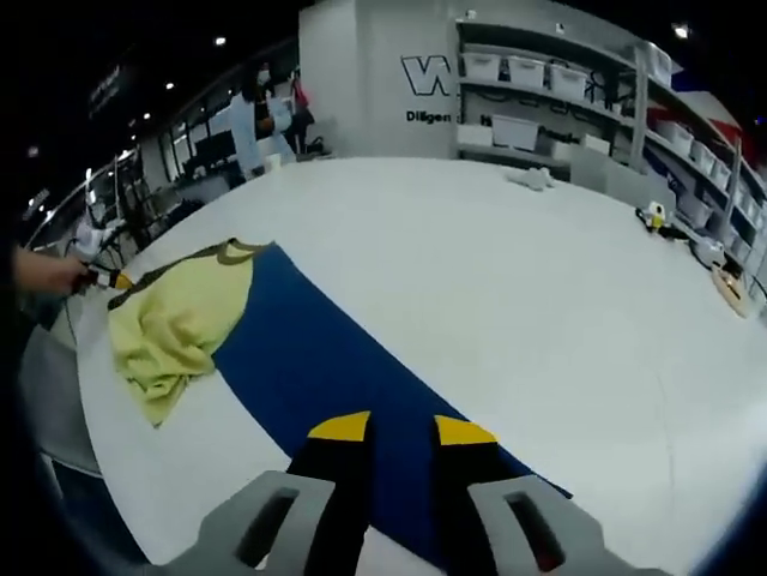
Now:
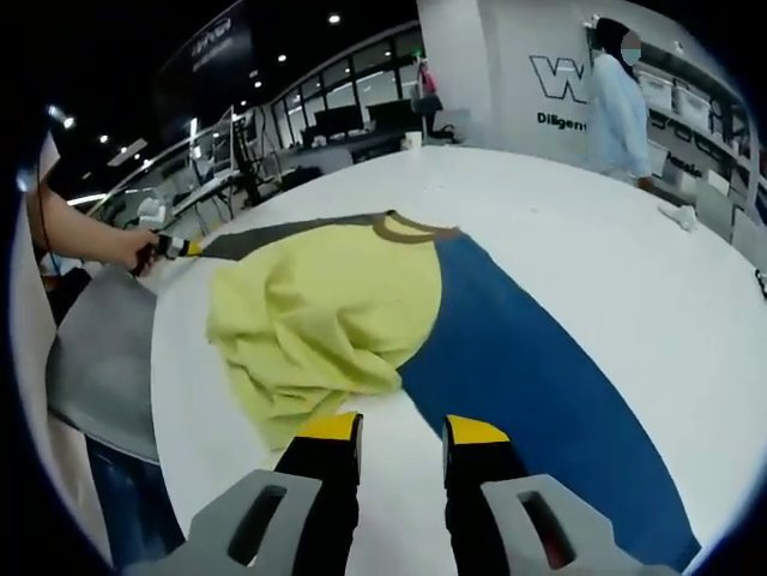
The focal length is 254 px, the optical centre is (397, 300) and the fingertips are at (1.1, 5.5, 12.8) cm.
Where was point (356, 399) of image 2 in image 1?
[193, 380]
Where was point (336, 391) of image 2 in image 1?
[180, 376]
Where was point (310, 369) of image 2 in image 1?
[163, 364]
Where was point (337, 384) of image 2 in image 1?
[178, 371]
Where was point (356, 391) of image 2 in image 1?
[191, 374]
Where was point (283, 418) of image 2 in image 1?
[153, 400]
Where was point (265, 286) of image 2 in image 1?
[139, 318]
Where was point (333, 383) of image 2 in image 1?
[176, 371]
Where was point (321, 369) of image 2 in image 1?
[169, 363]
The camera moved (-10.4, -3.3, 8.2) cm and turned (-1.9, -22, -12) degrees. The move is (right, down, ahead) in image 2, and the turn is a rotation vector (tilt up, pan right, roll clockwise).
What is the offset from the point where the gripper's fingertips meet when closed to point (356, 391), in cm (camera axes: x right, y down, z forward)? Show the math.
In image 1: (191, 374)
Lens distortion: noticeable, but triangulation still works here
With the camera's turn undone = (191, 374) rotated by (1.9, 22, 12) degrees = (312, 325)
Disparity in y = 325 - 391 = -66 px
Pixels from centre = 325 - 300 = 25 px
Depth = (focal length * move down - pixels from centre * move ahead) / disparity = (254 * (-3.3) - 25 * 8.2) / (-66) = (-838.2 - 205) / (-66) = -1043.2 / (-66) = 15.8 cm
Right of the camera: about -2.7 cm
Down from the camera: about 6.0 cm
From the fingertips = (right, down, depth) - fingertips = (-2.7, 6.0, 15.8) - (1.1, 5.5, 12.8) = (-3.8, 0.5, 3.0) cm
Between the fingers? no
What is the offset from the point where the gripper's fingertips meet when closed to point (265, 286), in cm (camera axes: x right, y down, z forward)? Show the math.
In image 1: (139, 318)
Lens distortion: too large to triangulate
Depth: about 22.6 cm
Right of the camera: about -13.0 cm
Down from the camera: about -1.4 cm
From the fingertips = (right, down, depth) - fingertips = (-13.0, -1.4, 22.6) - (1.1, 5.5, 12.8) = (-14.1, -6.9, 9.8) cm
Between the fingers? no
